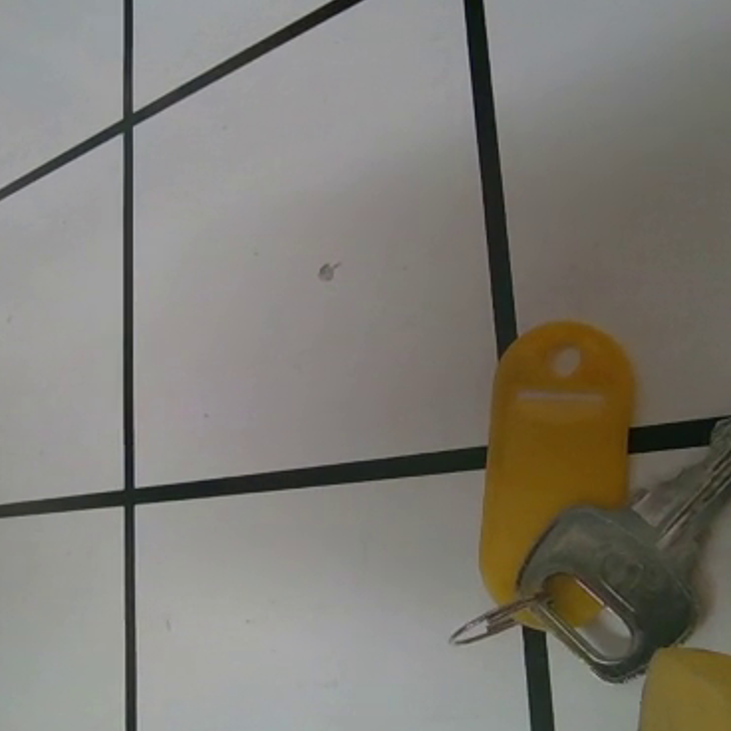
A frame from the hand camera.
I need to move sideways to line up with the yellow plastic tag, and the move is 4.0 centimeters right.
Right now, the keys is 5.6 centimeters from the gripper tips.
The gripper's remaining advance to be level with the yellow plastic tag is 4.1 centimeters.
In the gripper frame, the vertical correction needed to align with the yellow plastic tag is 1.2 centimeters up.
